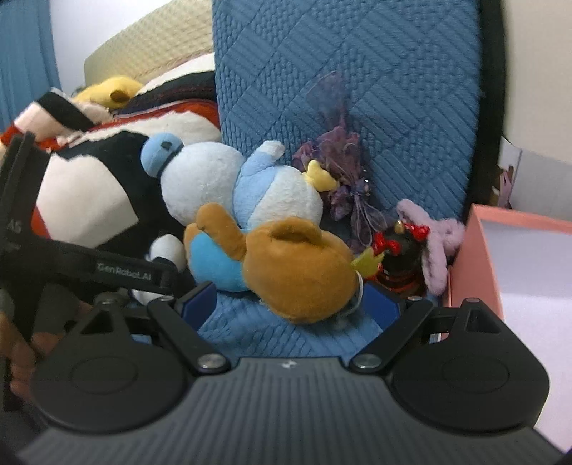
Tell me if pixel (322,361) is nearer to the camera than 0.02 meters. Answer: no
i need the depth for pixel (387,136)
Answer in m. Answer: 0.259 meters
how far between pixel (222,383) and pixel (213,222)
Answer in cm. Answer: 20.9 centimeters
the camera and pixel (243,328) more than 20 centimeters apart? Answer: yes
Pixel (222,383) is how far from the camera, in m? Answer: 0.048 meters
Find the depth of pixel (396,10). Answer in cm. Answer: 18.5 centimeters
